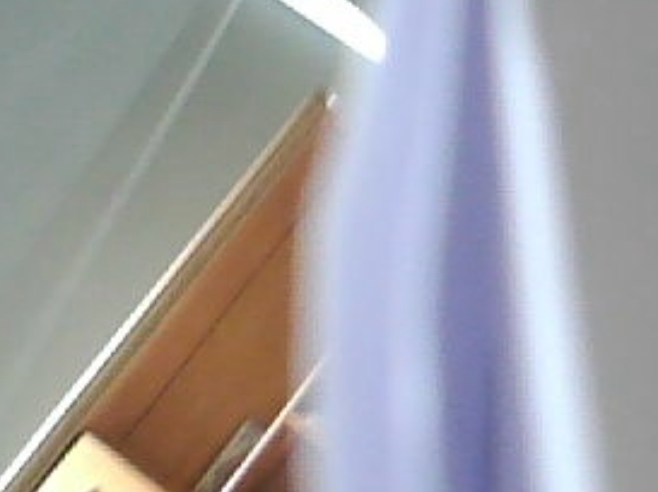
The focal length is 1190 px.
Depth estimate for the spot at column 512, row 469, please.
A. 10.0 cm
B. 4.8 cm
A
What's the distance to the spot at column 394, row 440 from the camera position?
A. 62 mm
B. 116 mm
B
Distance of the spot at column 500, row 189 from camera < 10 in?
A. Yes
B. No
A
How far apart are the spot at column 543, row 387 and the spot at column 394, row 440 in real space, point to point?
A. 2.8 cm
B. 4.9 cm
A
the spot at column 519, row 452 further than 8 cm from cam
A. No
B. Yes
B
